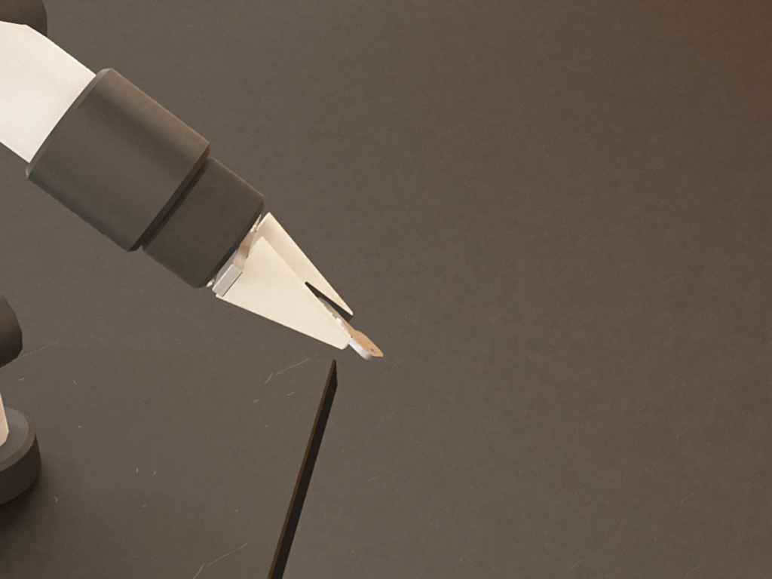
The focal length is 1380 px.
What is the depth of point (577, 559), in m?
1.909
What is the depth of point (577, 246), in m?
2.646
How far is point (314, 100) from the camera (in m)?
3.282
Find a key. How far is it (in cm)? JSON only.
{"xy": [356, 337], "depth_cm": 66.8}
